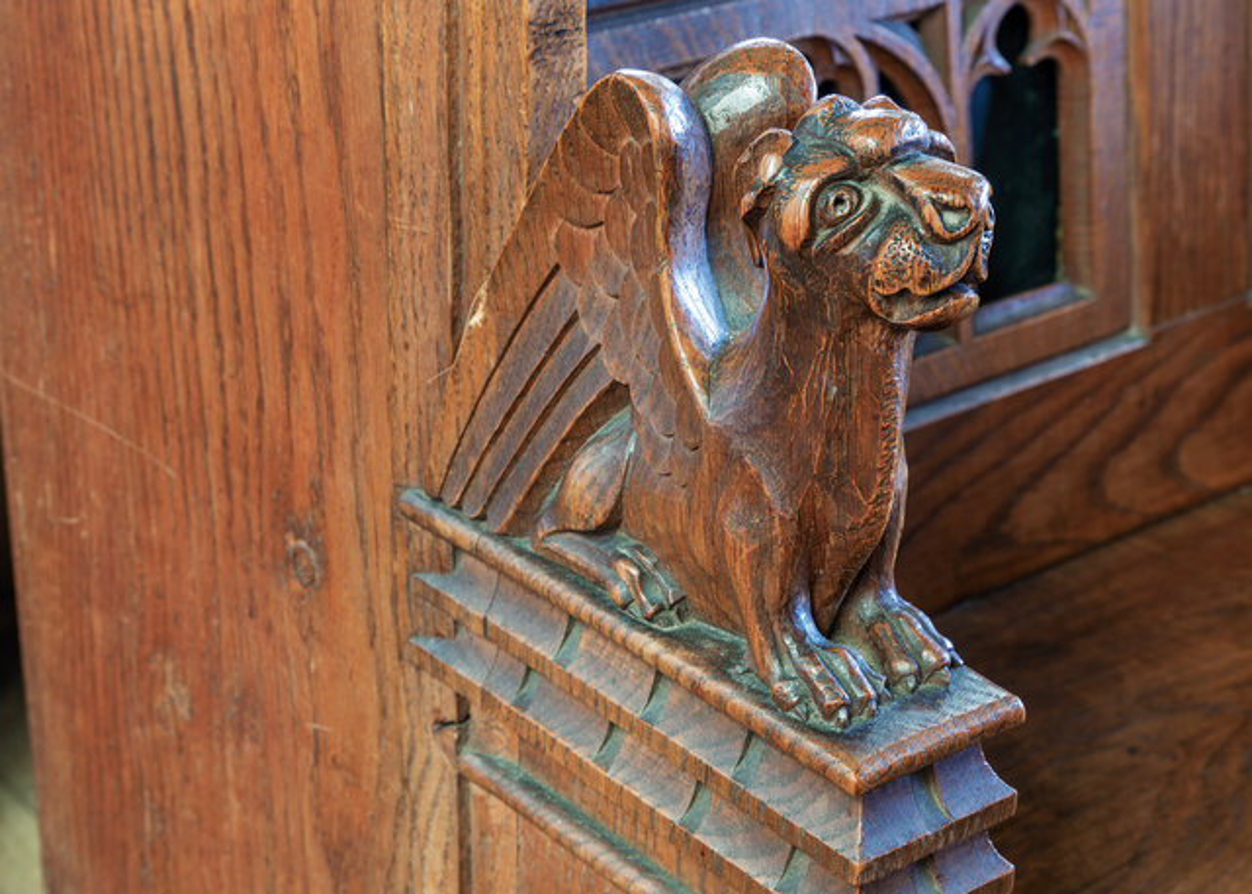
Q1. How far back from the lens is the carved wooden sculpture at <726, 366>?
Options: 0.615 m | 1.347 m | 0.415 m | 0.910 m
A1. 0.910 m

